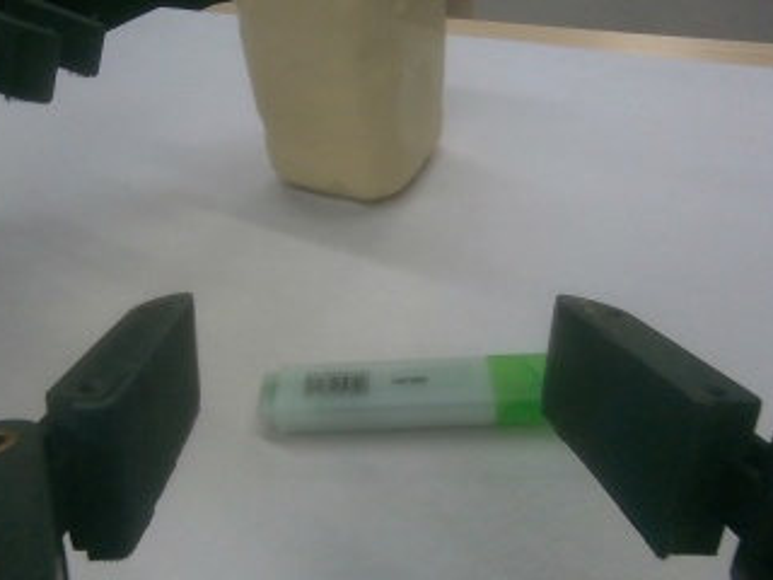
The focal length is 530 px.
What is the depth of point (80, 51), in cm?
24.0
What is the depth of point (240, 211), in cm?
29.7
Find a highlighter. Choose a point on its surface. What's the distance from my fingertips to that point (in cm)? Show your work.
Where the fingertips would meet: at (364, 320), depth ≈ 11.2 cm
Highlighter: at (472, 392), depth ≈ 17.4 cm
Ahead = object depth − fingertip depth = 17.4 − 11.2 = 6.2 cm
Right of the fingertips ≈ 4.1 cm
Down from the fingertips ≈ 2.8 cm
Distance = √(ahead² + right² + down²) = √(6.2² + 4.1² + 2.8²) = 7.9 cm
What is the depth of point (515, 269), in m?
0.237
